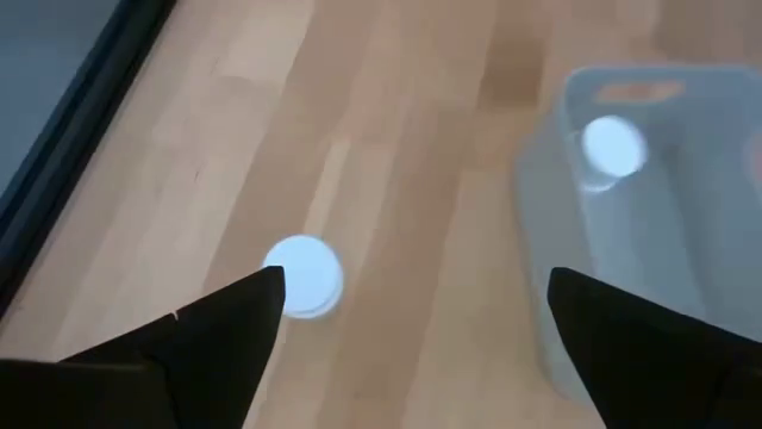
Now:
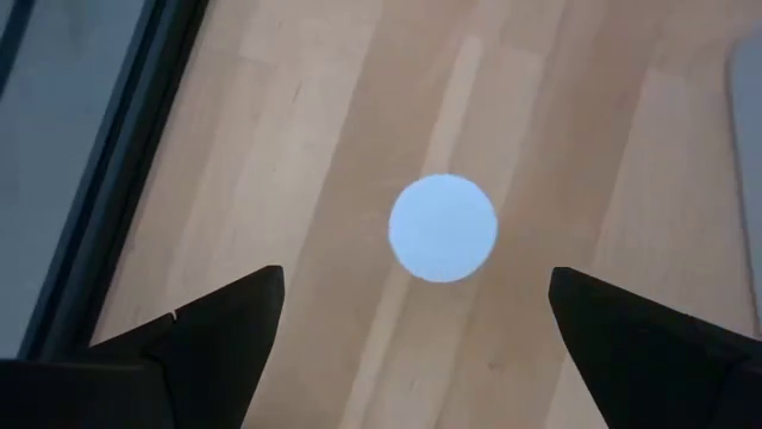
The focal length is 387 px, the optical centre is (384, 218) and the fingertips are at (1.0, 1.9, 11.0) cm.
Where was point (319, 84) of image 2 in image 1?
[218, 167]
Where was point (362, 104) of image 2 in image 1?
[253, 185]
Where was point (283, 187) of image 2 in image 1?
[180, 251]
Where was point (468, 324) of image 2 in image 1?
[335, 358]
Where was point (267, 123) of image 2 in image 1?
[169, 196]
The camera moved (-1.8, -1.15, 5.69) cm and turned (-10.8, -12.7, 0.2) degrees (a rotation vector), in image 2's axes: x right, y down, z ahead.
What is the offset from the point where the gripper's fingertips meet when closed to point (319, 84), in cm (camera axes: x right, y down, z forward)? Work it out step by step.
In image 1: (218, 167)
Lens distortion: small
With the camera's turn undone = (218, 167) rotated by (10.8, 12.7, -0.2) degrees = (307, 96)
Disparity in x = 307 − 319 = -12 px
Pixels from centre = 307 − 384 = -77 px
Depth = (focal length × move right − pixels from centre × move ahead) / disparity = (387 × (-1.8) − (-77) × 5.69) / (-12) = (-696.6 − (-438.13)) / (-12) = -258.47 / (-12) = 21.5 cm
Right of the camera = (x − centre x) × depth / focal length = (319 − 384) × 21.5 / 387 = -3.6 cm
Down from the camera = (y − centre y) × depth / focal length = (84 − 218) × 21.5 / 387 = -7.4 cm
From the fingertips = (right, down, depth) − fingertips = (-3.6, -7.4, 21.5) − (1.0, 1.9, 11.0) = (-4.6, -9.3, 10.5) cm
If I closed now, would that point be between the fingertips? no
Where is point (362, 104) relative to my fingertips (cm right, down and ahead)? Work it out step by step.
In image 1: (253, 185)
Lens distortion: small
With the camera's turn undone = (253, 185) rotated by (10.8, 12.7, -0.2) degrees = (341, 113)
Disparity in x = 341 − 362 = -21 px
Pixels from centre = 341 − 384 = -43 px
Depth = (focal length × move right − pixels from centre × move ahead) / disparity = (387 × (-1.8) − (-43) × 5.69) / (-21) = (-696.6 − (-244.67)) / (-21) = -451.93 / (-21) = 21.5 cm
Right of the camera = (x − centre x) × depth / focal length = (362 − 384) × 21.5 / 387 = -1.2 cm
Down from the camera = (y − centre y) × depth / focal length = (104 − 218) × 21.5 / 387 = -6.3 cm
From the fingertips = (right, down, depth) − fingertips = (-1.2, -6.3, 21.5) − (1.0, 1.9, 11.0) = (-2.2, -8.2, 10.5) cm
If I closed now, would that point be between the fingertips? no
